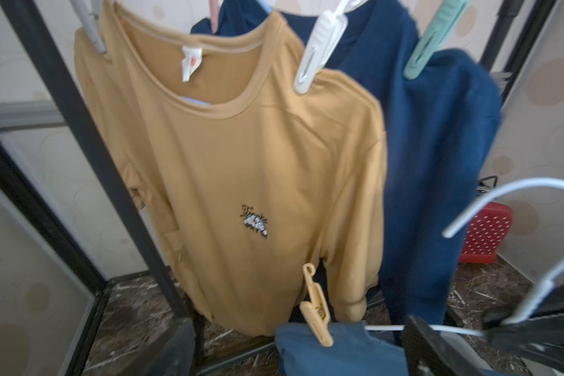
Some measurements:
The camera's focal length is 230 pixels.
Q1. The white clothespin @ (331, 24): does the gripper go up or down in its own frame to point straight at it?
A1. Up

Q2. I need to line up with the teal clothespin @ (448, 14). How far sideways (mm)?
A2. Right by 110mm

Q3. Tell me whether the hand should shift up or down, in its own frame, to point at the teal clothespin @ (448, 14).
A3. Up

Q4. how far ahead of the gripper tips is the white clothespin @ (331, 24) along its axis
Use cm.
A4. ~12.2cm

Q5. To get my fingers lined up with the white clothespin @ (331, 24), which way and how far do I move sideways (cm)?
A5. Right by 2.2cm

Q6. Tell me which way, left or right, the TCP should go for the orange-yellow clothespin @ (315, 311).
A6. Right

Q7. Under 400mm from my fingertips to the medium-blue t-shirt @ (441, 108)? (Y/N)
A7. Y

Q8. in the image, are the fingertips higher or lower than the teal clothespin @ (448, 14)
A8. Lower

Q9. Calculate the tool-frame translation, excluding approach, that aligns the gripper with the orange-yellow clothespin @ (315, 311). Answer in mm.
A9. Right by 15mm, down by 88mm

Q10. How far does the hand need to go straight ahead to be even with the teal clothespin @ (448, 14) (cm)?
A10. ~14.4cm

